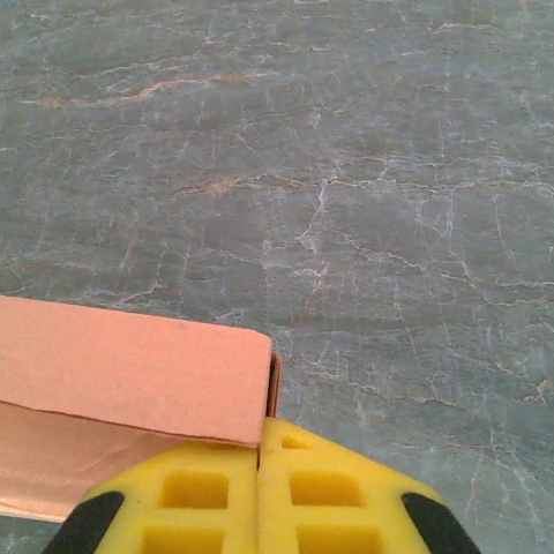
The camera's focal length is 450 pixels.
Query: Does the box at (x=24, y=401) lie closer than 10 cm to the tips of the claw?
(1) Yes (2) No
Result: (1)
